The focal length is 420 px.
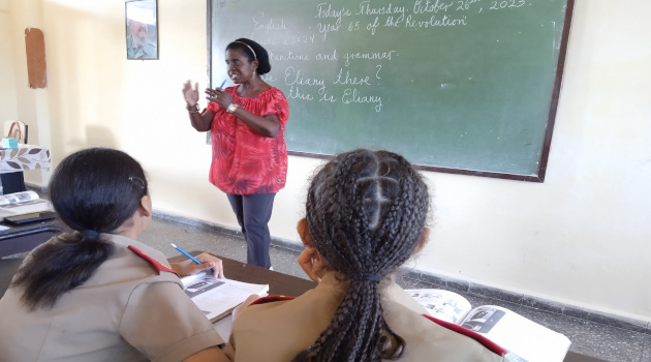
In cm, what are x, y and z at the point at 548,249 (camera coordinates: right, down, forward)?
(124, 38, 233)

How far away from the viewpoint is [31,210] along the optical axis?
1.85 m

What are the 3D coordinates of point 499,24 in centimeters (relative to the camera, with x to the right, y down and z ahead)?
(94, -85, 228)

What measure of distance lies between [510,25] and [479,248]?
128 centimetres

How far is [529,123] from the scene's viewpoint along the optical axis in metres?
2.27

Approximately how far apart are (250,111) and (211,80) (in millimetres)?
1506

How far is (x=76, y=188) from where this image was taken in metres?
0.79

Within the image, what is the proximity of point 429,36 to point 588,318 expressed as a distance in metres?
1.79

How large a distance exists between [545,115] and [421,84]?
71cm

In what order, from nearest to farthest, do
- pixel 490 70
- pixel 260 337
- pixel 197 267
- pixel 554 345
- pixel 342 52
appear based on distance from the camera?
pixel 260 337
pixel 554 345
pixel 197 267
pixel 490 70
pixel 342 52

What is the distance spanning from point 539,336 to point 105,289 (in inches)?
32.9

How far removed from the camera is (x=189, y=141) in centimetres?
367

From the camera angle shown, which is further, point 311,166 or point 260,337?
point 311,166

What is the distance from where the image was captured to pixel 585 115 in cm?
214

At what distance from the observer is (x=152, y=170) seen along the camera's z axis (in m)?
3.98

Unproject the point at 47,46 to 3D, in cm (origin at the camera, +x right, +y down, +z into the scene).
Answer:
(-298, -144, 449)

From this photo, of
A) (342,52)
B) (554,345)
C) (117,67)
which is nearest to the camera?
(554,345)

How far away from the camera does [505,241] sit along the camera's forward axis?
244 cm

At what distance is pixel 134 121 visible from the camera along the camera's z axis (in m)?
3.98

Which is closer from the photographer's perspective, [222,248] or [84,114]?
[222,248]

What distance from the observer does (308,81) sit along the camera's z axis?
9.72 ft

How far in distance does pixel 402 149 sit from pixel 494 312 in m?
1.82

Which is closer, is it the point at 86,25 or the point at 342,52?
the point at 342,52
